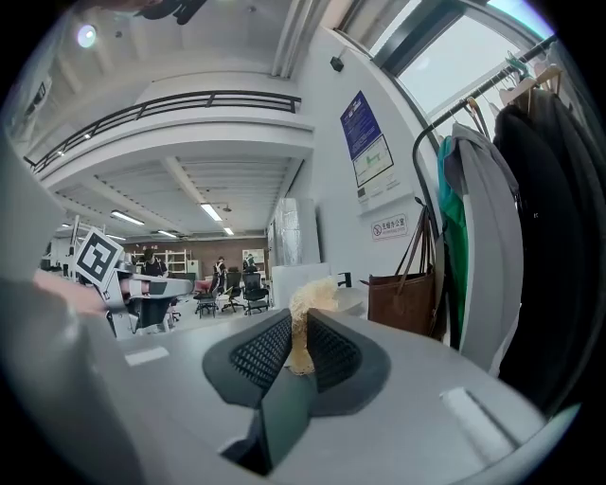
What depth would a depth sensor at the camera report for pixel column 276, row 190?
Answer:
3.11m.
Report the depth value at pixel column 247, row 115.
Answer:
1.29m.
what is distance between pixel column 276, row 190 and pixel column 247, row 115
Answer:
1.86m.
What is the depth value of pixel column 282, row 224?
Answer:
1.34m.
Next: pixel column 204, row 204 or pixel column 242, row 293, which is closer to the camera?
Answer:
Pixel column 204, row 204.
